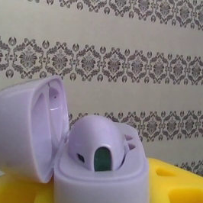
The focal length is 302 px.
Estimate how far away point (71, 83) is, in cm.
57.7
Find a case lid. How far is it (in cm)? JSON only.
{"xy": [18, 125], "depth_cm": 6.2}
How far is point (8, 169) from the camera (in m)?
0.07
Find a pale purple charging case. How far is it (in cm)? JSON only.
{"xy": [102, 191], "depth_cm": 5.7}
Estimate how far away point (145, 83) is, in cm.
66.5
